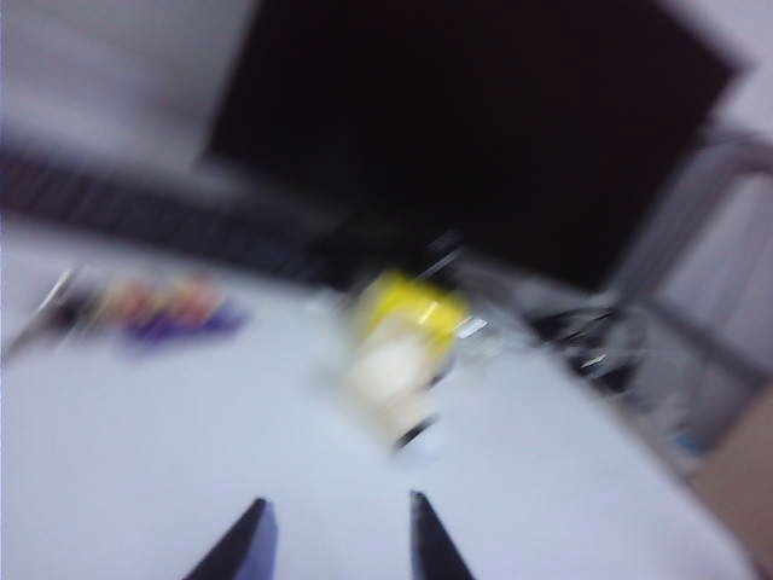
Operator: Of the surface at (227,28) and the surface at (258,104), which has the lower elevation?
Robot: The one that's lower is the surface at (258,104).
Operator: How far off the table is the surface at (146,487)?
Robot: Measured up from the table, the surface at (146,487) is at 0.000 m.
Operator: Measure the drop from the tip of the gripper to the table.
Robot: To bring its tips level with the table, the hand must descend 0.165 m.
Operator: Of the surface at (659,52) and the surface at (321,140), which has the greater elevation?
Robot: Of the surface at (659,52) and the surface at (321,140), the surface at (659,52) is higher.
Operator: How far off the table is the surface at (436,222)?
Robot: The surface at (436,222) is 0.100 m above the table.
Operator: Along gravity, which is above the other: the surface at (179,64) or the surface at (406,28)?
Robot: The one that's higher is the surface at (406,28).
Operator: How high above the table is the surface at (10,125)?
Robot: Measured up from the table, the surface at (10,125) is at 0.023 m.
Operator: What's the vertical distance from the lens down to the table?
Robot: The camera is 0.235 m above the table.
